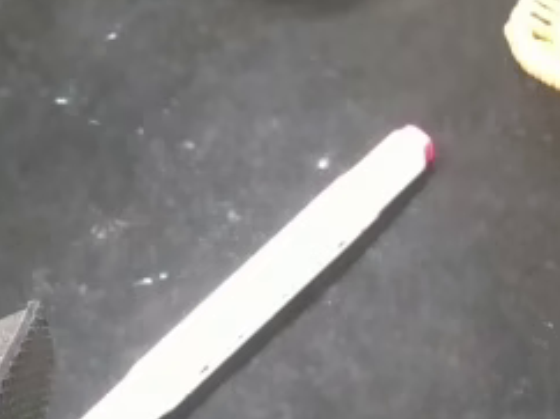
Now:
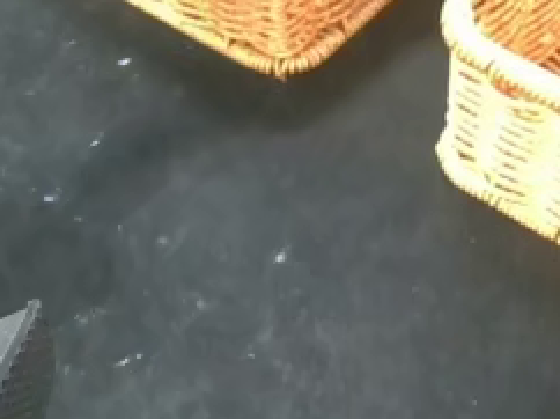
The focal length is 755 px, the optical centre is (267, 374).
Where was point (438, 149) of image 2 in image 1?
[507, 30]
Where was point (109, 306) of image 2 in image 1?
[130, 219]
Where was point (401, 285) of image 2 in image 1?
[463, 190]
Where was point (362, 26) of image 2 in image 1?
out of view
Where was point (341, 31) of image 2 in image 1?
out of view
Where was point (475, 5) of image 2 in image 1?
out of view
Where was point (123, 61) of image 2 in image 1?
out of view
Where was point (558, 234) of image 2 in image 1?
out of view
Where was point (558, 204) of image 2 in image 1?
out of view
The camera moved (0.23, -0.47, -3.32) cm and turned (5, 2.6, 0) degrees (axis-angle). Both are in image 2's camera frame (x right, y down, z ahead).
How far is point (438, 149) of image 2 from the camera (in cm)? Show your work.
Match in image 1: (507, 30)
Lens distortion: small
Without the rotation = (507, 30) rotated by (-5, -2.6, 0) degrees = (462, 111)
Shift in y = 111 - 149 = -38 px
Pixels from centre = 111 - 374 = -263 px
Depth = (focal length · move down - pixels from centre · move ahead) / shift = (755 · (-0.47) - (-263) · (-3.32)) / (-38) = (-354.85 - 873.16) / (-38) = -1228.01 / (-38) = 32.3 cm
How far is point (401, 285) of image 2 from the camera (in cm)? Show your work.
Match in image 1: (463, 190)
Lens distortion: small
Without the rotation = (463, 190) rotated by (-5, -2.6, 0) degrees = (424, 260)
Shift in y = 260 - 285 = -25 px
Pixels from centre = 260 - 374 = -114 px
Depth = (focal length · move down - pixels from centre · move ahead) / shift = (755 · (-0.47) - (-114) · (-3.32)) / (-25) = (-354.85 - 378.48) / (-25) = -733.33 / (-25) = 29.3 cm
